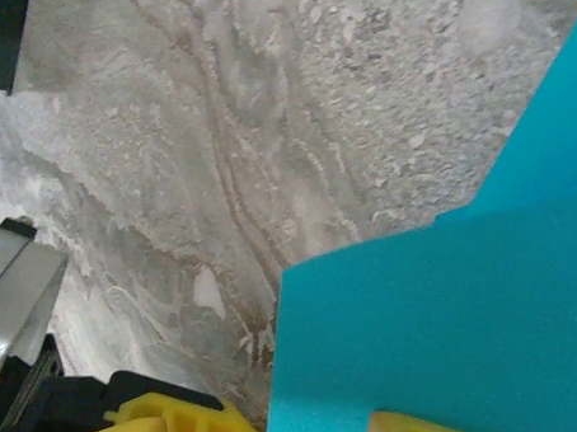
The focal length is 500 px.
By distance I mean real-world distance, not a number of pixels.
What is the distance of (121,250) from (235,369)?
100mm

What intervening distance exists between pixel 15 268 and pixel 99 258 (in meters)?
0.164

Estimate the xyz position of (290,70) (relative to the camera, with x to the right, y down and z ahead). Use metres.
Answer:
(0.000, -0.040, 0.141)

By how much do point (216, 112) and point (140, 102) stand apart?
58 millimetres

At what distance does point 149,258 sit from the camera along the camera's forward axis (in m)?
0.218

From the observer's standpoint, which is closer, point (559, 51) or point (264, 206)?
point (559, 51)

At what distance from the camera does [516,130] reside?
9.3cm

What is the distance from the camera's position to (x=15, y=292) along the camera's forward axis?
0.331 ft

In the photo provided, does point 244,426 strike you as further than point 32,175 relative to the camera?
No

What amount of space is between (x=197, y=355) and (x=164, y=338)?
28 millimetres

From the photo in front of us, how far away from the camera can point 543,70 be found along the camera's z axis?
93 mm

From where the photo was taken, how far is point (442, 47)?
0.107 meters

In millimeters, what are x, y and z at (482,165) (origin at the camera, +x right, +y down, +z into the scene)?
(39, -10, 102)

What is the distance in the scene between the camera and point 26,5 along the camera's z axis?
31.3 centimetres

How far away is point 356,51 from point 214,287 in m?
0.098

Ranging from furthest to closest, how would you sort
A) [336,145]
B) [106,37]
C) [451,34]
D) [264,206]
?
[106,37] → [264,206] → [336,145] → [451,34]

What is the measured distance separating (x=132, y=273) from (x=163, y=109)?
82 millimetres

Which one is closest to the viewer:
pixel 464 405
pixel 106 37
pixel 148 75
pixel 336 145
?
pixel 464 405

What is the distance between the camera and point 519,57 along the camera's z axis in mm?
95

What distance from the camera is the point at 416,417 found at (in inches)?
3.44

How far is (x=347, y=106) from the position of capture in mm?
127

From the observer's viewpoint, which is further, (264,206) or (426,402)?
(264,206)

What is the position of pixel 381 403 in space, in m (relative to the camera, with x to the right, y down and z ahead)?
(0.018, 0.035, 0.092)
